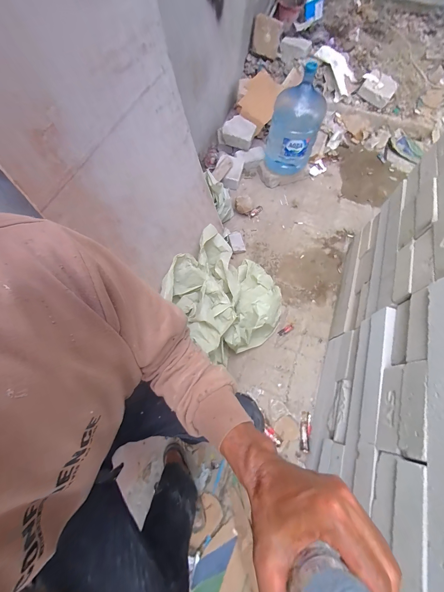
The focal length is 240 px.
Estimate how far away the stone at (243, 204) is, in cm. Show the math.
Endpoints: (246, 195), (246, 215)
Actual span ≈ 11.9 cm
Span in the image = 215 − 195 = 20 px
Distance from the camera = focal length × actual span / span in the image = 240 × 11.9 / 20 = 142.8 cm
